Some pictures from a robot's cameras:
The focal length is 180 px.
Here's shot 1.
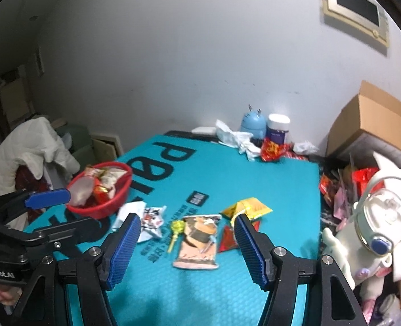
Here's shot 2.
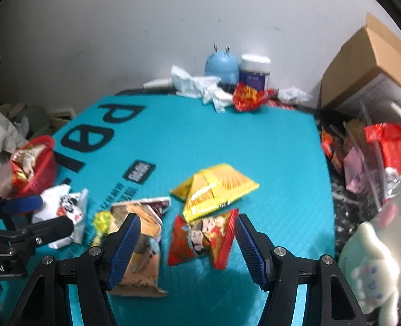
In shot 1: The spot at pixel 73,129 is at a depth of 41.7 inches.
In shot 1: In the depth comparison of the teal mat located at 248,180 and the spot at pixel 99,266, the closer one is the spot at pixel 99,266.
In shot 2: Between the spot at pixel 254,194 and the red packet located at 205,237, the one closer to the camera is the red packet located at 205,237.
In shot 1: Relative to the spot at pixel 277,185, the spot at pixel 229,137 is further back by 6.2 inches.
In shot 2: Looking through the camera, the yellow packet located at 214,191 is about 6.2 inches away.
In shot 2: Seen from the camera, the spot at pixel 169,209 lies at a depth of 7.4 inches.
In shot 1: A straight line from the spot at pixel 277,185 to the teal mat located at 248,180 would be 2.8 inches long.
